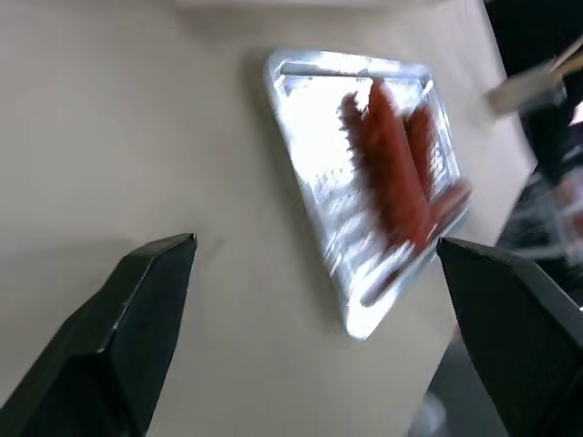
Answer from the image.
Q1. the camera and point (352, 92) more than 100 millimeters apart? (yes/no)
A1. Yes

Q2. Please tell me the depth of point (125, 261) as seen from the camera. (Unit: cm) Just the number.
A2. 7.2

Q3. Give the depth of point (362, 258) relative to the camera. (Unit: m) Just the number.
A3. 0.176

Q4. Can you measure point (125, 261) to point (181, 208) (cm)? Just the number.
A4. 3.7

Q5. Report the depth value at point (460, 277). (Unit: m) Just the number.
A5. 0.089

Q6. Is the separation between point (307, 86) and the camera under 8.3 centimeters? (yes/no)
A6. No

